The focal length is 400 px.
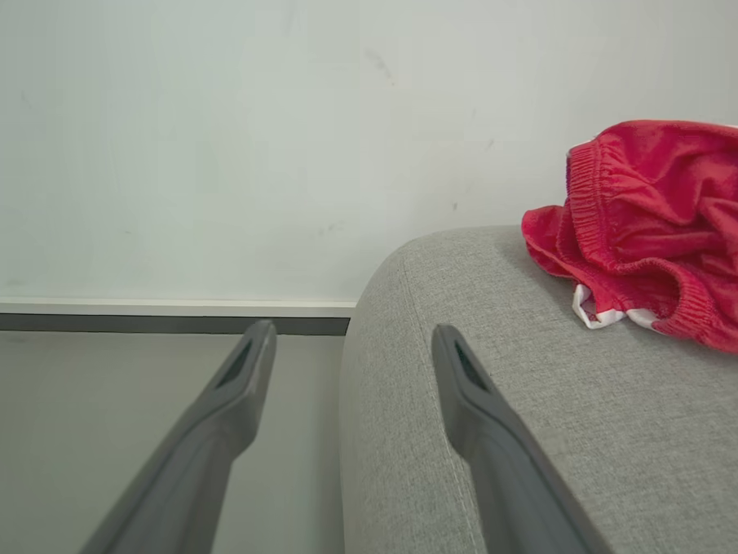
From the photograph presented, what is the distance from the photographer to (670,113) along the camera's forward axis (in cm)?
54.1

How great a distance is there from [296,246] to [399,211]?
16.4 centimetres

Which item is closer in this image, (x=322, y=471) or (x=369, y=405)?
(x=369, y=405)

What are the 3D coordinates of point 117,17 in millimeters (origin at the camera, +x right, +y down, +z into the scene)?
(-277, -285, 442)

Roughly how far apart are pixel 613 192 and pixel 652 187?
0.020 meters

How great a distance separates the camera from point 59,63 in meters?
0.458

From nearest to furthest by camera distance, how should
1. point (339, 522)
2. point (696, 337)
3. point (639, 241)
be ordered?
1. point (696, 337)
2. point (639, 241)
3. point (339, 522)

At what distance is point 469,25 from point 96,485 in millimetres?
701

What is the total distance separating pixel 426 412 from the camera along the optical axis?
8.35 inches

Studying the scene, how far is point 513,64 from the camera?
0.505 meters

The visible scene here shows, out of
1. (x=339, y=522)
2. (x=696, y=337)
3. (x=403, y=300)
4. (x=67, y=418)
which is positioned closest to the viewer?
(x=696, y=337)

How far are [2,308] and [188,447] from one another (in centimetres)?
78.5

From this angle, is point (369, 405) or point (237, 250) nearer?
point (369, 405)

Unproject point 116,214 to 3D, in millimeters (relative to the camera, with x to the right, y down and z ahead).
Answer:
(-359, -89, 562)

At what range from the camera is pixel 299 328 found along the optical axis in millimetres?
696

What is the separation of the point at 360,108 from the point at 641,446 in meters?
0.469

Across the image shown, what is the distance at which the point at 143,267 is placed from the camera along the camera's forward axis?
0.611 meters

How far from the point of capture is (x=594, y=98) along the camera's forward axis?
1.749ft

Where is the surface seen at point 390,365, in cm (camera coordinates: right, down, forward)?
(1.4, 5.8, 26.1)

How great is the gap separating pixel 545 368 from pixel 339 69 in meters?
0.428

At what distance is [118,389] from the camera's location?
0.573m

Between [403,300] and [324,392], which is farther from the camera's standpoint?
[324,392]

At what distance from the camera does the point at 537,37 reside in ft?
1.609
